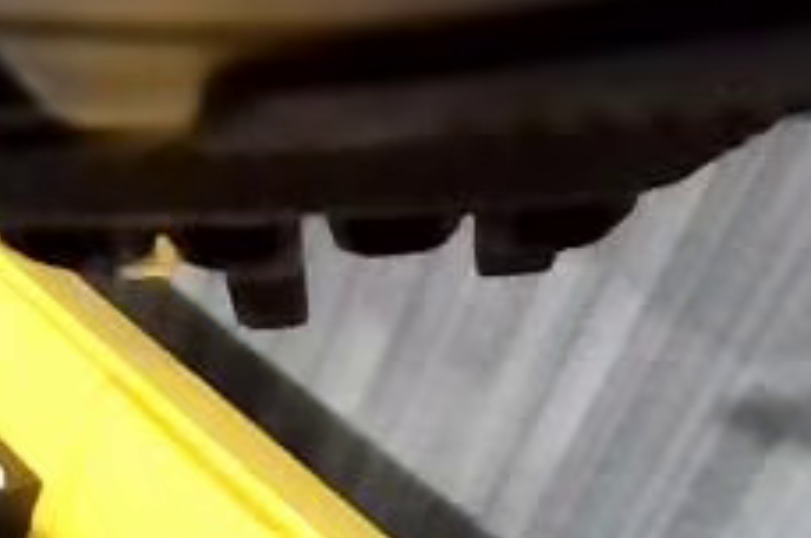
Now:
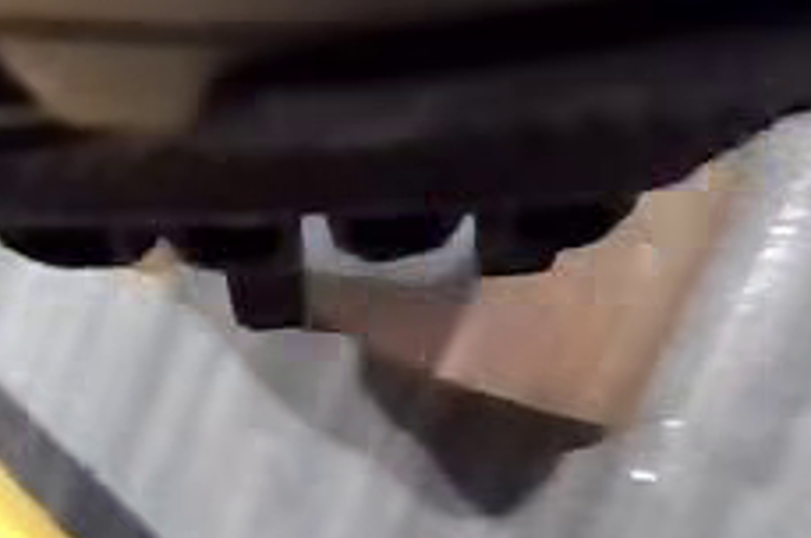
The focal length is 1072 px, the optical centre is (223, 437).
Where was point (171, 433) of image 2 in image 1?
hidden
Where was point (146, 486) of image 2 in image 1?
hidden
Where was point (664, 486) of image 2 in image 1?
hidden
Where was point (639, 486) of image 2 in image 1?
hidden
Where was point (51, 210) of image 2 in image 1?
on the gripper
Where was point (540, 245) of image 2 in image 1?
on the gripper
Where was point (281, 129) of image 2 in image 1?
on the gripper
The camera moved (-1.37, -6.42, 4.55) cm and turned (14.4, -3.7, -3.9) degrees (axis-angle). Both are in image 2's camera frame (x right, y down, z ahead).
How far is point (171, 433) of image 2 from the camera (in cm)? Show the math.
In image 1: hidden, so can't triangulate
Depth ≈ 106.3 cm
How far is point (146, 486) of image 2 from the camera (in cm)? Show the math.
In image 1: hidden, so can't triangulate
Depth ≈ 107.8 cm
